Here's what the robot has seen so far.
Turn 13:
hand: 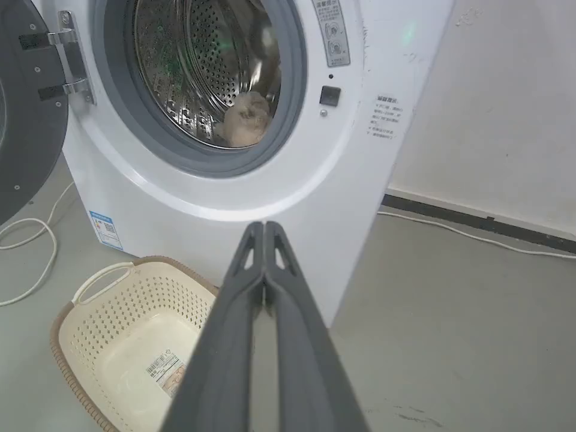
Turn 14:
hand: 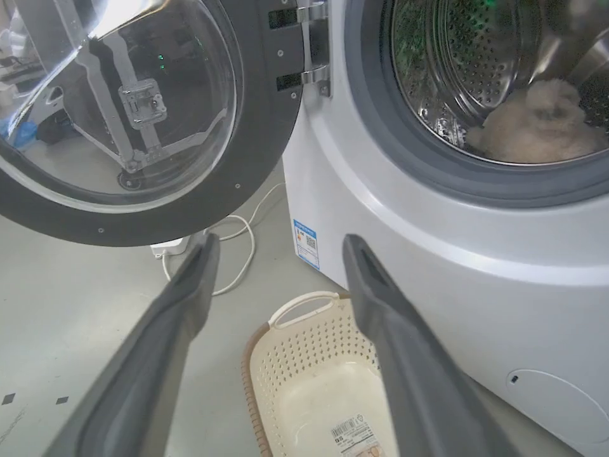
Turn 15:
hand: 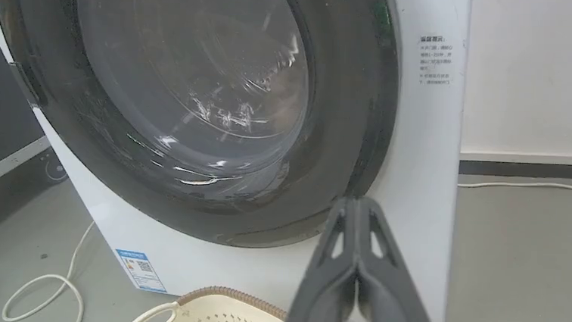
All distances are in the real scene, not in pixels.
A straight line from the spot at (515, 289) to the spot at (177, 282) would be 64.5 cm long.
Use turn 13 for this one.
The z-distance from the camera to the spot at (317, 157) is 42.0 cm.
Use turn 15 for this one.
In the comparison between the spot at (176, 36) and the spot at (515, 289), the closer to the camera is the spot at (176, 36).
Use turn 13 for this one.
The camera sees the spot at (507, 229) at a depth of 94.6 cm.
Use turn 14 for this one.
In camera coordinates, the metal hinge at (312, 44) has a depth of 41.0 cm.
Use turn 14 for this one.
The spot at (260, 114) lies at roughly 42.1 cm from the camera.
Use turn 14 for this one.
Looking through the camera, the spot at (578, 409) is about 38.6 cm away.
